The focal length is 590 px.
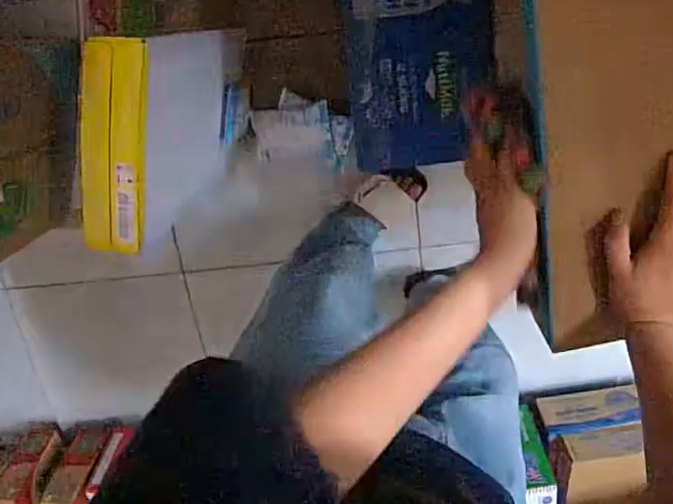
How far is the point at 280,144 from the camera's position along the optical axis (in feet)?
3.363

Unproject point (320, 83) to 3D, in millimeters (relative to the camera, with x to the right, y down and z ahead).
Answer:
(-32, -272, 943)

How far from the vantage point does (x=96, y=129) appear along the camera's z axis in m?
0.632

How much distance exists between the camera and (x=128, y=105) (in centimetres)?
62.4

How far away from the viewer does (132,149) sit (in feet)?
2.117

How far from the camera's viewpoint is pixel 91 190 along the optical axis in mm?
659

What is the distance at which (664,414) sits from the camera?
339mm

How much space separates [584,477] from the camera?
3.360 ft

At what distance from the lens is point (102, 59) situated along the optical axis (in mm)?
604

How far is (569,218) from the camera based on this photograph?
41.4 centimetres
